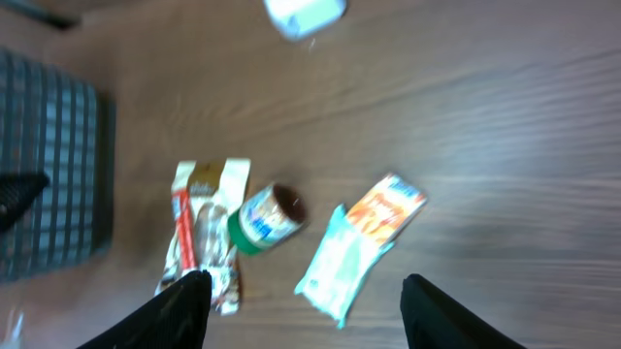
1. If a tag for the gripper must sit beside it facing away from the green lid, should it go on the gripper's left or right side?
right
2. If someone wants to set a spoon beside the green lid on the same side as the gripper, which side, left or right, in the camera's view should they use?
right
